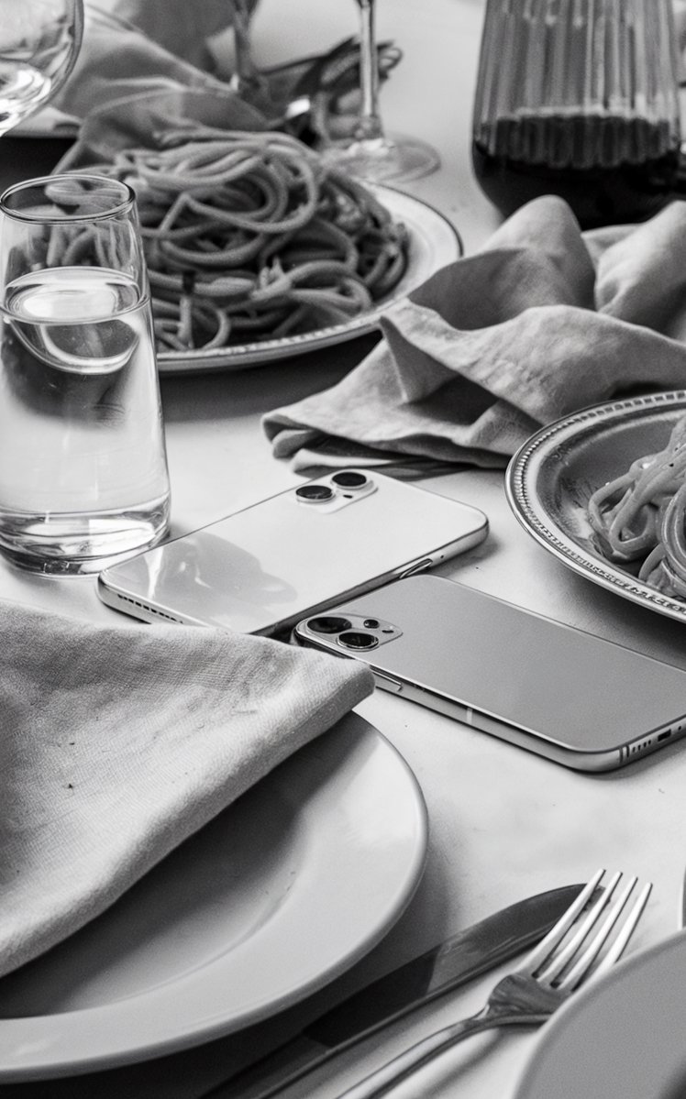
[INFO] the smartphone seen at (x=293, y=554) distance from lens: 86.6 cm.
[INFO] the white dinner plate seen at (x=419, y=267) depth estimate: 112.0 cm.
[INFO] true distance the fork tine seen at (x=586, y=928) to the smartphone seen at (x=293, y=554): 23.5 cm.
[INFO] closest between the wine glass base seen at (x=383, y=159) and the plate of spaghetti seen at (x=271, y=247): The plate of spaghetti.
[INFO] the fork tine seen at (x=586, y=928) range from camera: 68.1 cm.
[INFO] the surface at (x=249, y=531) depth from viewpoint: 88.4 cm.
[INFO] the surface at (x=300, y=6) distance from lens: 173.3 cm.
